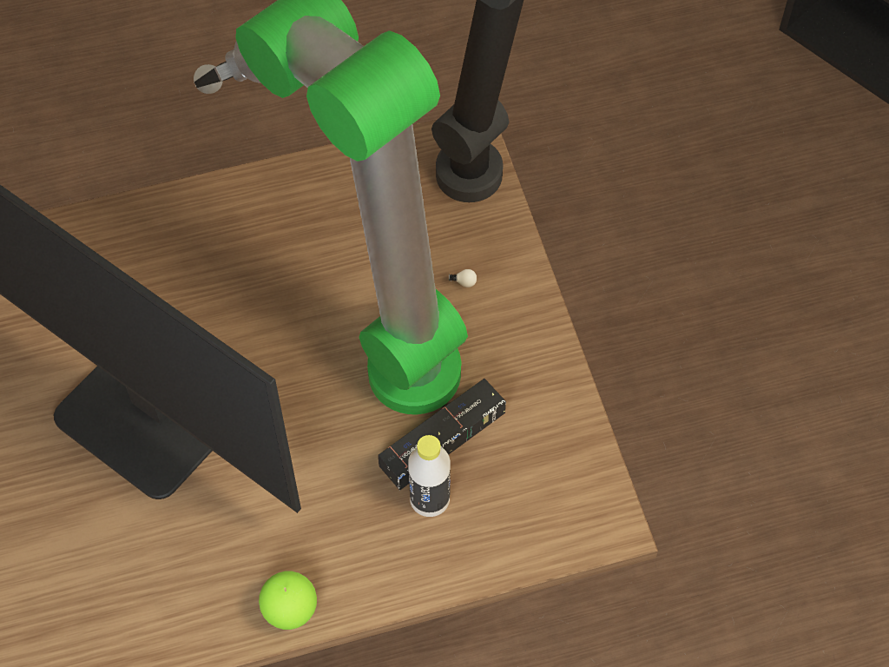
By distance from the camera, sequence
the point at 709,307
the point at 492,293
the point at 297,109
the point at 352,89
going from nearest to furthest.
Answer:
the point at 352,89, the point at 492,293, the point at 709,307, the point at 297,109

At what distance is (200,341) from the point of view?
180.7 cm

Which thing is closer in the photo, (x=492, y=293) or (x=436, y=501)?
(x=436, y=501)

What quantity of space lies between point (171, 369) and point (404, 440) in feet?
1.239

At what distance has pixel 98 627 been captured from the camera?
2099 millimetres

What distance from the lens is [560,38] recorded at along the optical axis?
11.573 ft

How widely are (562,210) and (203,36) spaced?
0.913 m

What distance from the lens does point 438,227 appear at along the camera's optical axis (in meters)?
2.410

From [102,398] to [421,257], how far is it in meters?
0.560

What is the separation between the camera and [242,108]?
11.261 feet

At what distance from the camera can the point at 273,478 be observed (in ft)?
6.640

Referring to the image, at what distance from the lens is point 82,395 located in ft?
7.405

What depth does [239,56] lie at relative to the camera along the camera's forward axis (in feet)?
6.565

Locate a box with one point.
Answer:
(446, 428)

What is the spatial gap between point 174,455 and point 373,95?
0.711 meters

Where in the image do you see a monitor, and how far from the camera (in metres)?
[144,362], 2.018 metres

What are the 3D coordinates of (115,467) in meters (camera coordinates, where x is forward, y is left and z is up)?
(2.202, 0.458, -0.187)

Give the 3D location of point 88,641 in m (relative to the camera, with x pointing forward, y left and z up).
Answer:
(2.089, 0.471, -0.407)

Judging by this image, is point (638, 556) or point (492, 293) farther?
point (492, 293)
